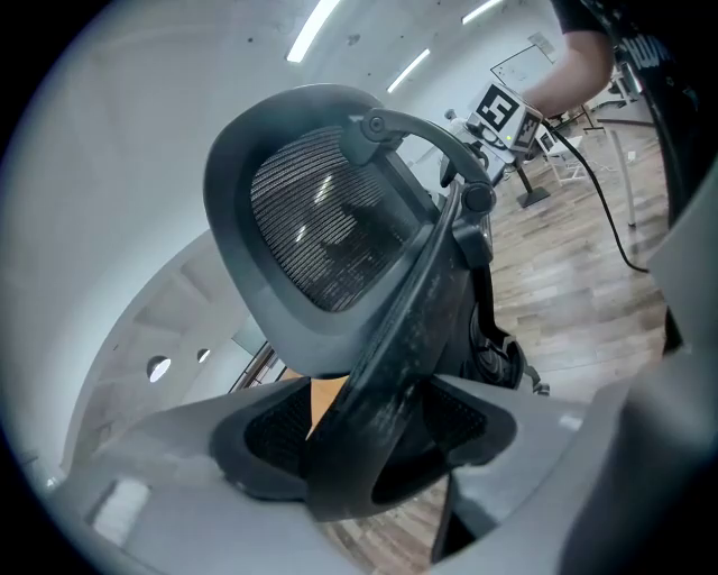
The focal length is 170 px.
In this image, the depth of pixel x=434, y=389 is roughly 10 centimeters.
